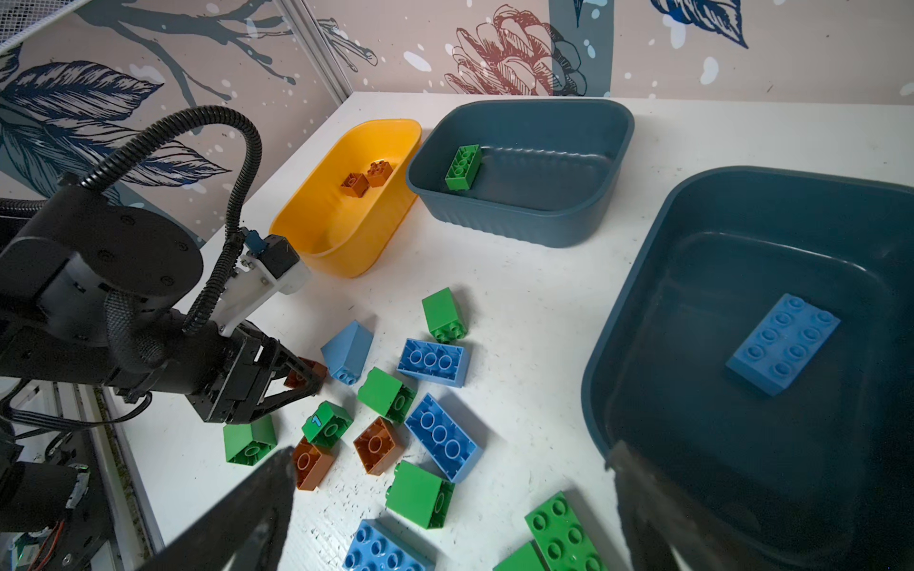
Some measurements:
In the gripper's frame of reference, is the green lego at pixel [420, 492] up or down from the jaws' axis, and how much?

Down by 15 centimeters.

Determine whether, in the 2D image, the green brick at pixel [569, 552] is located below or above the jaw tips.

Below.

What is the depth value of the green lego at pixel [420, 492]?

Approximately 24 centimeters.

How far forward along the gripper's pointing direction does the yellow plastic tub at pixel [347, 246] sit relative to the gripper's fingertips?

Approximately 29 centimeters.

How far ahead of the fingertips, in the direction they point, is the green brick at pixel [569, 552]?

Approximately 5 centimeters.

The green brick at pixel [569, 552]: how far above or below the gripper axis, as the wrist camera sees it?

Down by 15 centimeters.

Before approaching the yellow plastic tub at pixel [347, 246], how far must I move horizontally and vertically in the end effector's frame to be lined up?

Left by 12 centimeters, down by 5 centimeters.

